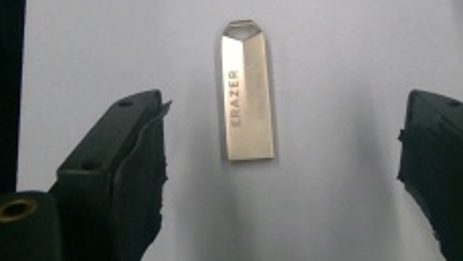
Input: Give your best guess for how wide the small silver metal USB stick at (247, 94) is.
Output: 1.2 centimeters
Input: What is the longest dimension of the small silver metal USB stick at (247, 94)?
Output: 3.8 centimeters
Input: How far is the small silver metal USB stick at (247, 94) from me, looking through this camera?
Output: 11.8 centimeters
